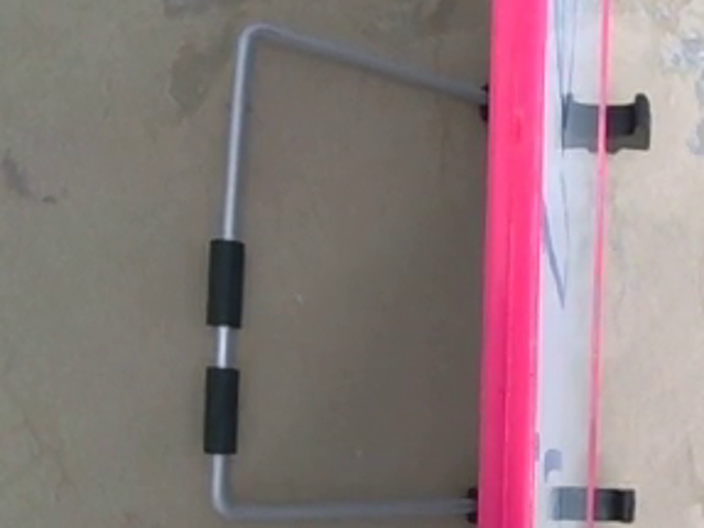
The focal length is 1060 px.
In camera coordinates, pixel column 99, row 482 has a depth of 12.5 inches.
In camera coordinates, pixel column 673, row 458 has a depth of 17.6 inches.
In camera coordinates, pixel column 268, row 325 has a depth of 13.8 inches.
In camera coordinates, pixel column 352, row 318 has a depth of 14.4 inches.
